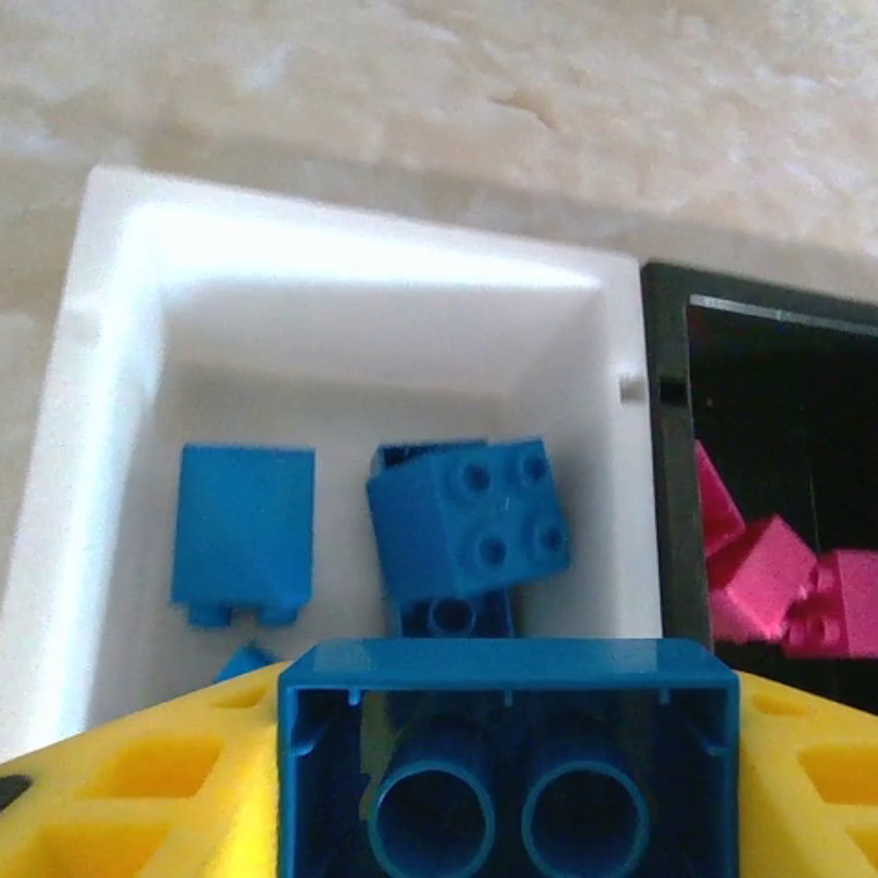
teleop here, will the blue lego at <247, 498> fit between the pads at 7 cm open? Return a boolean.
true
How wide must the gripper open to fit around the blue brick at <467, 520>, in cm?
3.2 cm
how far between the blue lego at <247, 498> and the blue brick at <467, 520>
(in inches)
2.2 in
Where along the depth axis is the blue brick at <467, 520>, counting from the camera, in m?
0.161 m
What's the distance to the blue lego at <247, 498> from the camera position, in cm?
17.4 cm
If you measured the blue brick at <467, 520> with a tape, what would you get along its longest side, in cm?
4.6 cm
